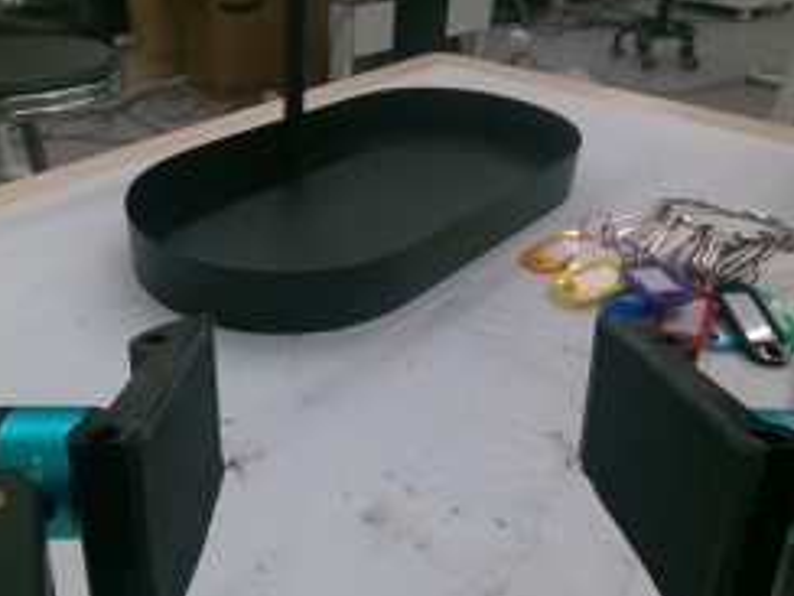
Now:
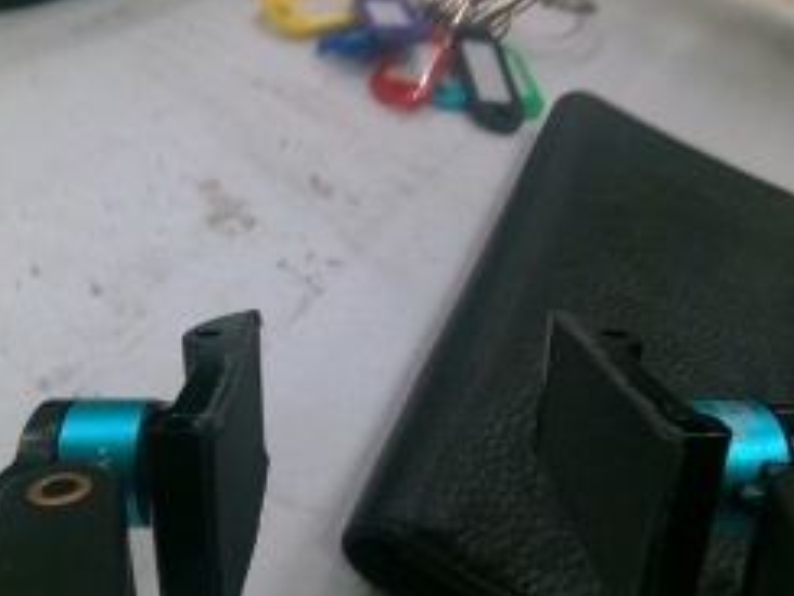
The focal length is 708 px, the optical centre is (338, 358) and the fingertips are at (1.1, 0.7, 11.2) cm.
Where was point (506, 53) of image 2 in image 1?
[761, 297]
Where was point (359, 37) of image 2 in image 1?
[635, 301]
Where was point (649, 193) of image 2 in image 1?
out of view
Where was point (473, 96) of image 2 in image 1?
[743, 338]
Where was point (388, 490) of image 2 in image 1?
out of view
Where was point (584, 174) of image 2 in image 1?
out of view
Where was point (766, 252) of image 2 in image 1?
out of view
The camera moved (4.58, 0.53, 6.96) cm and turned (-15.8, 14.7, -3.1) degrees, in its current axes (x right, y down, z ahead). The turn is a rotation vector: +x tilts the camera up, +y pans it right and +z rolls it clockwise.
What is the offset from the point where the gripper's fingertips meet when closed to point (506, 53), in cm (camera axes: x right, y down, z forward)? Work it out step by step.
In image 1: (761, 297)
Lens distortion: small
Corrected for the turn = (761, 297) rotated by (15.8, -14.7, 3.1) degrees = (566, 126)
Shift in y = 126 - 53 = 73 px
Pixels from centre = 126 - 358 = -232 px
Depth = (focal length * move down - pixels from centre * move ahead) / shift = (708 * 0.53 - (-232) * 6.96) / 73 = (375.24 - (-1614.72)) / 73 = 1989.96 / 73 = 27.3 cm
Right of the camera = (x - centre x) * depth / focal length = (506 - 338) * 27.3 / 708 = 6.5 cm
Down from the camera = (y - centre y) * depth / focal length = (53 - 358) * 27.3 / 708 = -11.8 cm
From the fingertips = (right, down, depth) - fingertips = (6.5, -11.8, 27.3) - (1.1, 0.7, 11.2) = (5.4, -12.5, 16.1) cm
Would the fingertips close on that exact spot? no
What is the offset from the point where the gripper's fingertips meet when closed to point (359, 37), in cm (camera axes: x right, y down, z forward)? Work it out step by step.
In image 1: (635, 301)
Lens distortion: small
Corrected for the turn = (635, 301) rotated by (15.8, -14.7, 3.1) degrees = (456, 117)
Shift in x = 456 - 359 = 97 px
Pixels from centre = 456 - 338 = 118 px
Depth = (focal length * move right - pixels from centre * move ahead) / shift = (708 * 4.58 - 118 * 6.96) / 97 = (3242.64 - 821.28) / 97 = 2421.36 / 97 = 25.0 cm
Right of the camera = (x - centre x) * depth / focal length = (359 - 338) * 25.0 / 708 = 0.7 cm
Down from the camera = (y - centre y) * depth / focal length = (37 - 358) * 25.0 / 708 = -11.3 cm
From the fingertips = (right, down, depth) - fingertips = (0.7, -11.3, 25.0) - (1.1, 0.7, 11.2) = (-0.4, -12.0, 13.8) cm
Would the fingertips close on that exact spot? no
